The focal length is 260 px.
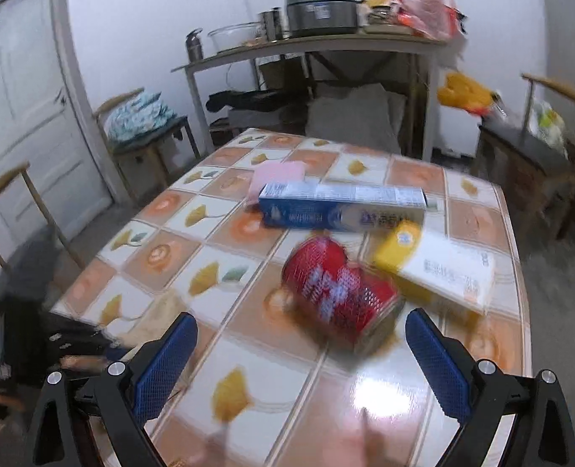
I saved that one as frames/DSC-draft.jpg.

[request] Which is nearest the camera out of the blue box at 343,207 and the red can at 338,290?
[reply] the red can
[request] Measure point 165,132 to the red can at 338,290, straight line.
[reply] 1.4 m
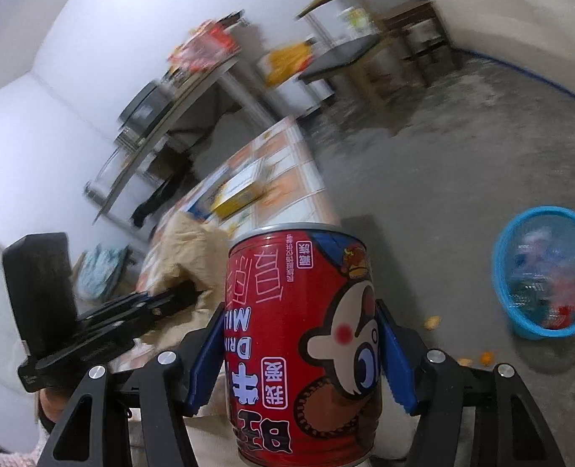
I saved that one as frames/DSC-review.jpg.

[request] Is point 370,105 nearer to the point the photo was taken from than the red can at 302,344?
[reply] no
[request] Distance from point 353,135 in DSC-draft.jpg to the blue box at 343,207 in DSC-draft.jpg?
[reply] 1.1 m
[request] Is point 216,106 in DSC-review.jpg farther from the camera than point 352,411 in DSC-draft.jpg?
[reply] yes
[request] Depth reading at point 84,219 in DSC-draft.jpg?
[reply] 1.4 m
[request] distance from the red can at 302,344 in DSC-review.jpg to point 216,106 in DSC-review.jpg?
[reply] 2.1 m
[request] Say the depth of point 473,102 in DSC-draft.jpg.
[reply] 1.2 m
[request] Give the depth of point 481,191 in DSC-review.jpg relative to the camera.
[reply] 0.6 m
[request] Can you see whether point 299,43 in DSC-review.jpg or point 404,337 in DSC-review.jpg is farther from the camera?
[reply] point 299,43 in DSC-review.jpg
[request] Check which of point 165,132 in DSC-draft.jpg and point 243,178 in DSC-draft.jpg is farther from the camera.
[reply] point 165,132 in DSC-draft.jpg
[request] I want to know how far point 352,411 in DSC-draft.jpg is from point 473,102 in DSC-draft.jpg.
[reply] 1.9 m
